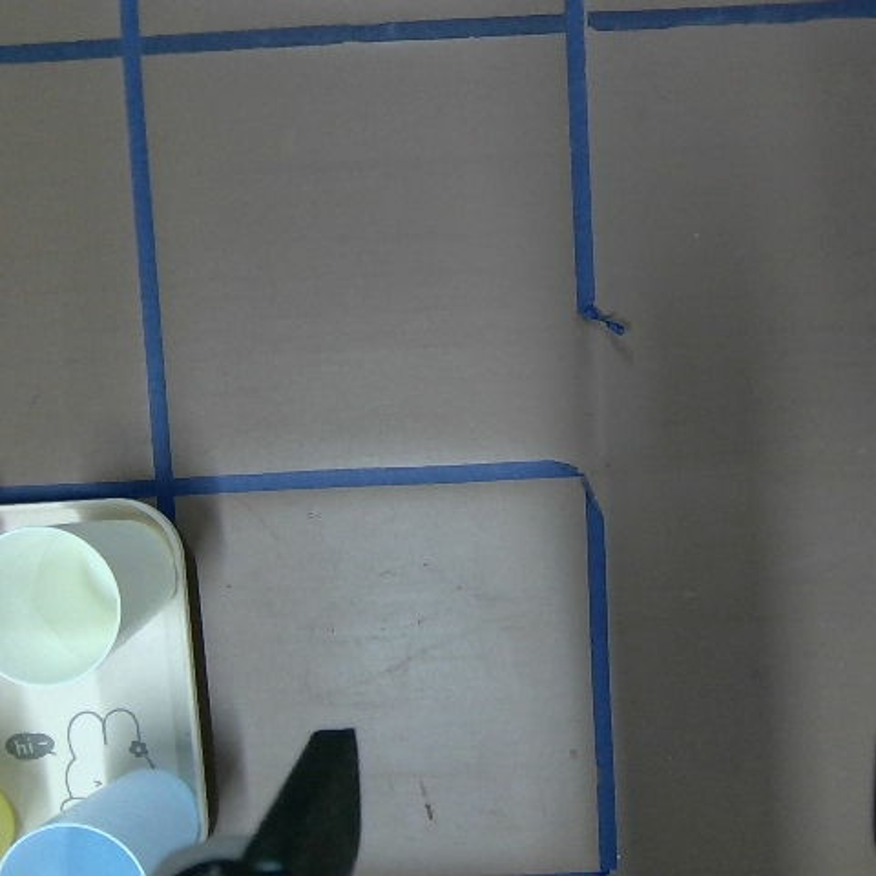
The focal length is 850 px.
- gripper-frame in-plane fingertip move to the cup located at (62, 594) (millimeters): left 295 / down 64
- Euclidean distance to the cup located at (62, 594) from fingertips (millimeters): 432
